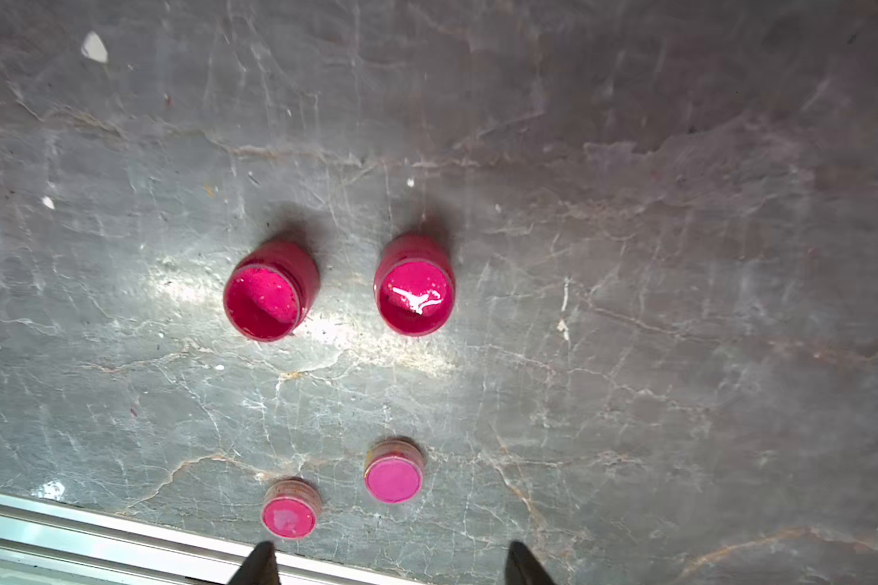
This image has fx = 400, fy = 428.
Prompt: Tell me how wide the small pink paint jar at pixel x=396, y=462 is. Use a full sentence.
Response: The small pink paint jar at pixel x=396, y=462 is approximately 3.2 cm in width.

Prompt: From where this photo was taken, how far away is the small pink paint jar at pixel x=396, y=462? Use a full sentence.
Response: The depth of the small pink paint jar at pixel x=396, y=462 is 21.3 cm.

